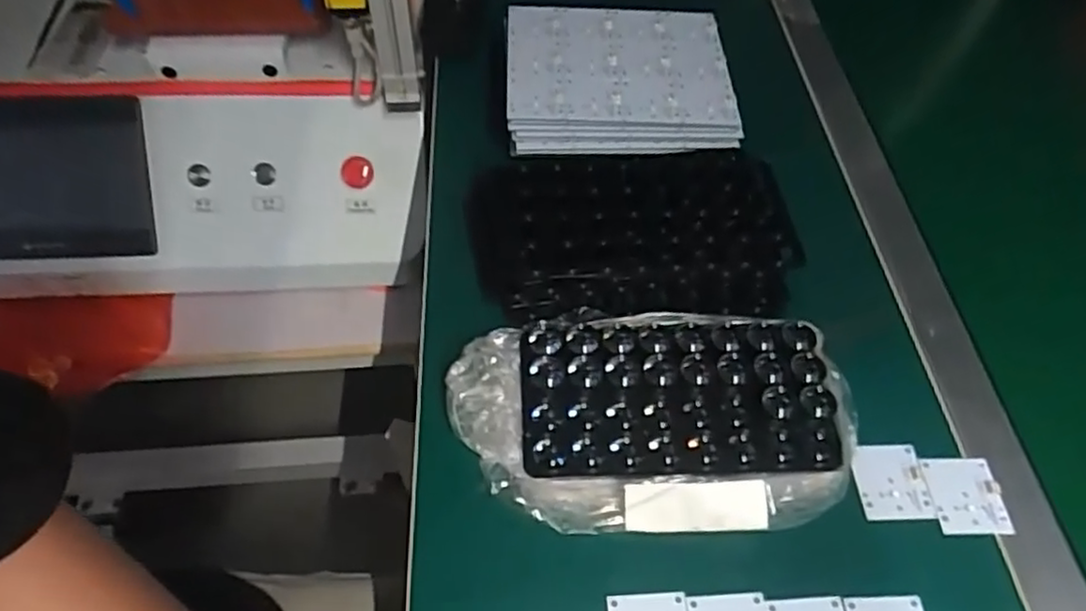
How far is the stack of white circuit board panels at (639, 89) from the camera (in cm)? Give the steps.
Opposite edges: (506, 83), (732, 83)
Real span ~ 18.7 cm
Span in the image = 732 - 506 = 226 px
Focal length ~ 690 px
Distance from the camera = focal length * real span / span in the image = 690 * 18.7 / 226 = 57.1 cm
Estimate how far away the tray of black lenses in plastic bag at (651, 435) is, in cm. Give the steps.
Opposite edges: (447, 420), (858, 420)
Real span ~ 25.7 cm
Span in the image = 858 - 447 = 411 px
Distance from the camera = focal length * real span / span in the image = 690 * 25.7 / 411 = 43.1 cm
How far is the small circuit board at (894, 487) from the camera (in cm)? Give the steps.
Opposite edges: (857, 447), (935, 518)
Real span ~ 6.6 cm
Span in the image = sqrt((935 - 857)**2 + (518 - 447)**2) = 105 px
Distance from the camera = focal length * real span / span in the image = 690 * 6.6 / 105 = 43.4 cm
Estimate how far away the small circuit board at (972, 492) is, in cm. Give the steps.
Opposite edges: (920, 459), (1014, 533)
Real span ~ 7.5 cm
Span in the image = sqrt((1014 - 920)**2 + (533 - 459)**2) = 120 px
Distance from the camera = focal length * real span / span in the image = 690 * 7.5 / 120 = 43.1 cm
